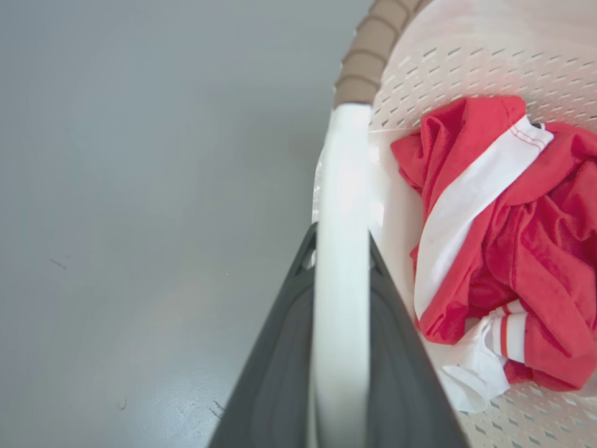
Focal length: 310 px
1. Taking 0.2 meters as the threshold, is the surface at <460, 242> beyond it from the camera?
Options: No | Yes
No
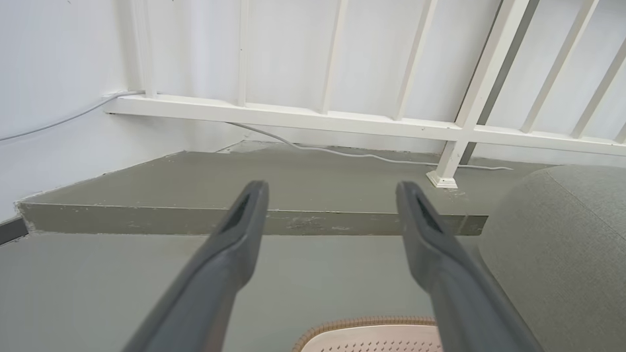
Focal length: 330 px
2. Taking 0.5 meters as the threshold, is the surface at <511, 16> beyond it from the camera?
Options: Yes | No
Yes
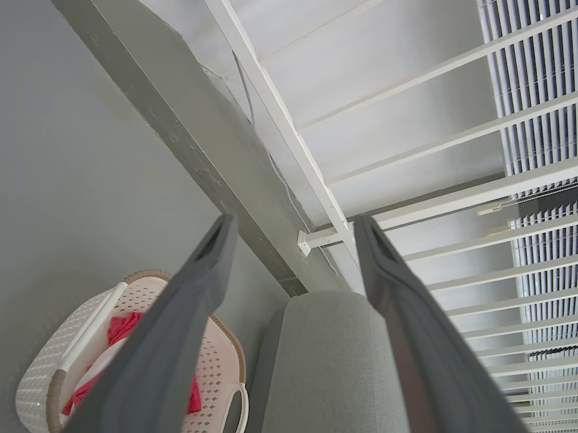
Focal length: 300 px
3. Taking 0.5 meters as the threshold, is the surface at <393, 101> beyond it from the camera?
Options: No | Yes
Yes
